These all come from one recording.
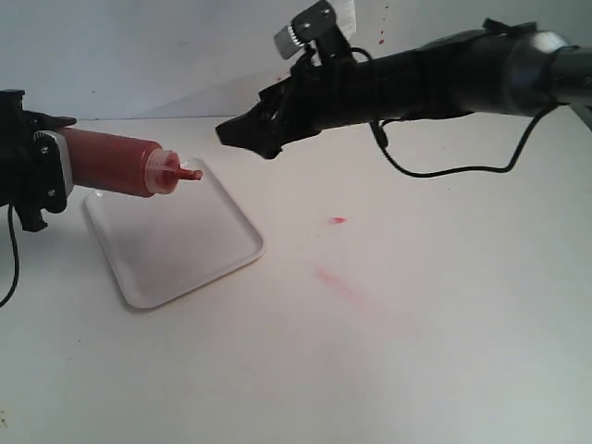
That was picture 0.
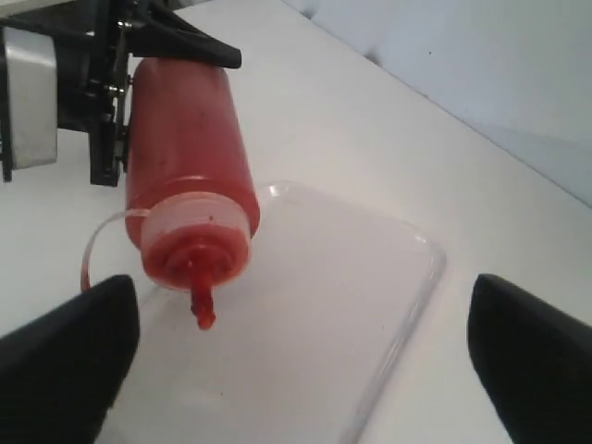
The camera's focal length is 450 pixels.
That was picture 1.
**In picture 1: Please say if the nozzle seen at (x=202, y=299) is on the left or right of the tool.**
I'm going with left.

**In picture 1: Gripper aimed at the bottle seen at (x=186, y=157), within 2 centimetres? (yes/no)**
No.

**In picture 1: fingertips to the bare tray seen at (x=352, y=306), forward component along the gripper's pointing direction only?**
19.1 centimetres forward.

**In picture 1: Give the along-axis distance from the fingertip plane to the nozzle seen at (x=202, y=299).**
4.9 centimetres in the pointing direction.

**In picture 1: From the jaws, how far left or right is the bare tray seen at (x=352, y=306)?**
Around 4.3 centimetres to the right.

